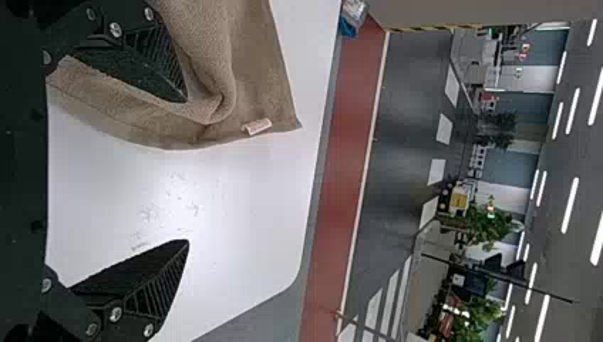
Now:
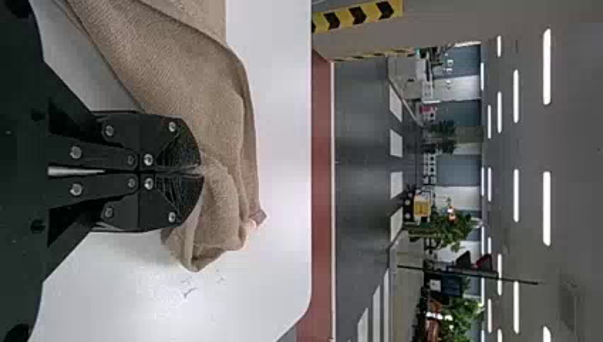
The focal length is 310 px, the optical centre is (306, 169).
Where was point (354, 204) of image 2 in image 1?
[386, 185]
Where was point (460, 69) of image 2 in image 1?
[536, 56]
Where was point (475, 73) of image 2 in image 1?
[554, 63]
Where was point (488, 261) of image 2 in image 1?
[520, 268]
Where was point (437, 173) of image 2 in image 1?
[484, 167]
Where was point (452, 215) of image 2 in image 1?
[492, 214]
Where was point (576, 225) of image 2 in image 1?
out of view
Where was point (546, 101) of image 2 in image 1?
out of view
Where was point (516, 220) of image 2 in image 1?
[564, 231]
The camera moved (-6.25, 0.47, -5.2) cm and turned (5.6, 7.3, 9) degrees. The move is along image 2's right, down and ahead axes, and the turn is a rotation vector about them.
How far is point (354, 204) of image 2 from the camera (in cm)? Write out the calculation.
Match in image 1: (386, 185)
Lens distortion: small
Corrected for the turn = (386, 185) rotated by (-5.6, -7.3, -9) degrees = (349, 205)
Shift in x = 349 - 354 = -5 px, too small to triangulate
Depth ≈ 399.7 cm
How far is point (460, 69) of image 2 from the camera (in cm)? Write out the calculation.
Match in image 1: (536, 56)
Lens distortion: small
Corrected for the turn = (536, 56) rotated by (-5.6, -7.3, -9) degrees = (458, 69)
Shift in x = 458 - 460 = -2 px, too small to triangulate
Depth ≈ 1198.0 cm
